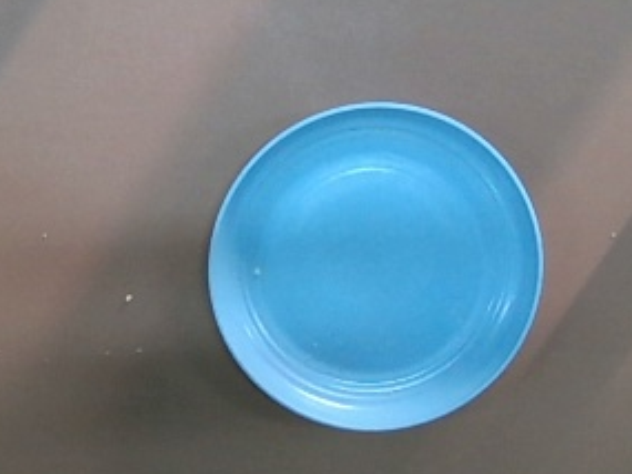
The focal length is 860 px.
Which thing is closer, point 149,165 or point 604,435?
point 149,165

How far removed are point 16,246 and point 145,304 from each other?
8.5cm

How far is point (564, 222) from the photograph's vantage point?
545mm

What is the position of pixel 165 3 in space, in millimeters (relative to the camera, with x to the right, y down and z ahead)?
(-89, -138, 500)

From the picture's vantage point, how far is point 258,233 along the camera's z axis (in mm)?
521

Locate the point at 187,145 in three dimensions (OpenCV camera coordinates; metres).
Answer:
(-0.078, -0.056, 0.515)

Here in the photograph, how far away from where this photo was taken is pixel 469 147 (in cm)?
51.2

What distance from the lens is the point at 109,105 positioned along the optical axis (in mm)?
506

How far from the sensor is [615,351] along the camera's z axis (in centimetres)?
56.2

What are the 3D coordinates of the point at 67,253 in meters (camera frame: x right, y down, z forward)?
(-0.152, 0.010, 0.518)

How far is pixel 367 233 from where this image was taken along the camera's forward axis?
0.53 m

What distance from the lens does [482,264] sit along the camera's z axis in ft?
1.75

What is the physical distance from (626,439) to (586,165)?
18.3 centimetres

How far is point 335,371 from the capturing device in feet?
1.77

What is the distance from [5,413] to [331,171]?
0.829 ft

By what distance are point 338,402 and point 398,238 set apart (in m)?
0.11

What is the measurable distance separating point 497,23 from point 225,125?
0.577 ft

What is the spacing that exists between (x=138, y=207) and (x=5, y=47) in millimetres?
122

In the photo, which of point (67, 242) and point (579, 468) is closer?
point (67, 242)

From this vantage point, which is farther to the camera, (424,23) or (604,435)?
(604,435)

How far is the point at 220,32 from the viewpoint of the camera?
50.6cm
